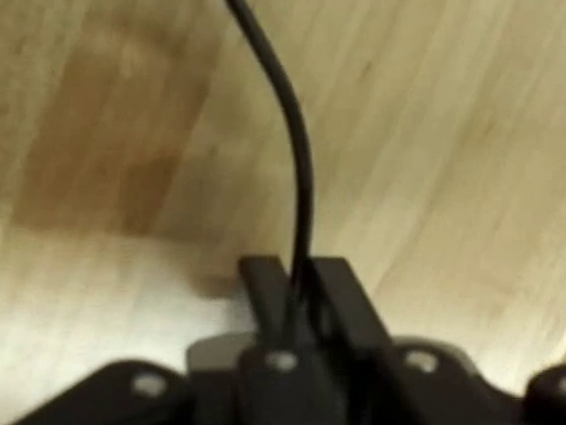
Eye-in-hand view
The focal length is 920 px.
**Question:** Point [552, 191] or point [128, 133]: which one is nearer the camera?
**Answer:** Point [128, 133]

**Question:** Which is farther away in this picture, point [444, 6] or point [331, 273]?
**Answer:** Point [444, 6]

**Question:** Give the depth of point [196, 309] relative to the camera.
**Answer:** 187 mm

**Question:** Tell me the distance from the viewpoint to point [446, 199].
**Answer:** 197 mm

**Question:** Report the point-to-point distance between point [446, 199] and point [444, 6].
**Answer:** 39 mm

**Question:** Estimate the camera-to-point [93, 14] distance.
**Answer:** 163 mm

